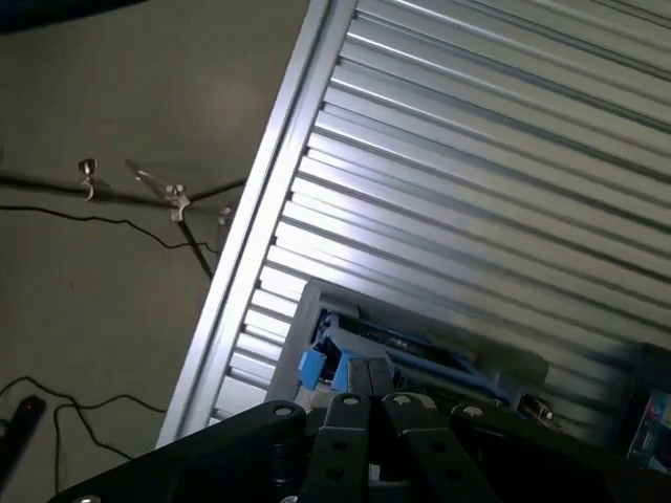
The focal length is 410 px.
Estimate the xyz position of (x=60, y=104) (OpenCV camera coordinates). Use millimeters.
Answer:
(-838, -463, 1244)

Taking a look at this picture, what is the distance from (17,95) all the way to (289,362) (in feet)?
4.671

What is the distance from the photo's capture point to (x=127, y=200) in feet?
2.060

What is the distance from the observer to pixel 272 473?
99 millimetres

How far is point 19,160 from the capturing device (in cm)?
125.5

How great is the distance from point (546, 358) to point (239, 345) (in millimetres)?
263

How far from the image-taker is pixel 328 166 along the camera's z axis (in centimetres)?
34.8

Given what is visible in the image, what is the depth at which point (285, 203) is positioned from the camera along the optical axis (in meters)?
0.351

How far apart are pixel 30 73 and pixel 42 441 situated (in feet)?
3.706

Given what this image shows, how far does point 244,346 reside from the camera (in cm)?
35.5

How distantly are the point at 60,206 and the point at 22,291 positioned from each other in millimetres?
290

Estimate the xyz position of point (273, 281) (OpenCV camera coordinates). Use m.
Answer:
(-0.053, 0.022, 0.352)

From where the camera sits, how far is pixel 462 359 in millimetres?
296

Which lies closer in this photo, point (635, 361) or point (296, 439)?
point (296, 439)

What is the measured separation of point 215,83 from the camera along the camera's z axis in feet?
3.992

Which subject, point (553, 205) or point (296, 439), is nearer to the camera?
point (296, 439)

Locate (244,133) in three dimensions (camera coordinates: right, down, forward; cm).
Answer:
(-26.5, -36.0, 121.0)

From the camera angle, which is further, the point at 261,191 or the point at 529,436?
the point at 261,191

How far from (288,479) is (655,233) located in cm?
37.8

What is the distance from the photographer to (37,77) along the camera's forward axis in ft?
4.084

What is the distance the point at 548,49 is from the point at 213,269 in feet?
3.236

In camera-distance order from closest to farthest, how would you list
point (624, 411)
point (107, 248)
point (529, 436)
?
1. point (529, 436)
2. point (624, 411)
3. point (107, 248)

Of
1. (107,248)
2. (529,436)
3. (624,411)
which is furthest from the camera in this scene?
(107,248)
